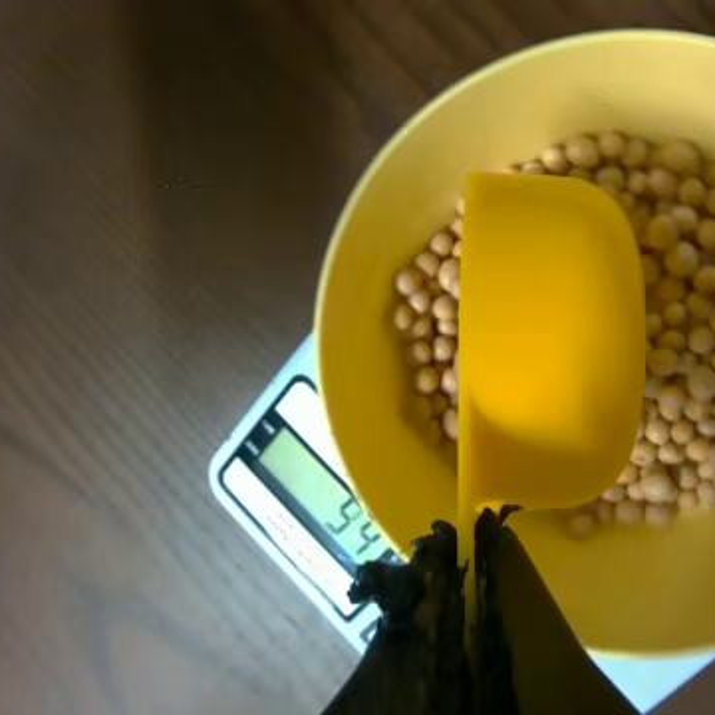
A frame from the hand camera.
Sweeping your eyes across from the left edge, would the bowl at pixel x=696, y=586 be seen after or before the midpoint?
After.
With 12 o'clock as straight ahead, which is closer to the direction of the bowl at pixel x=696, y=586 for a viewer in front of the camera looking back at it: 9 o'clock or 3 o'clock?
9 o'clock.
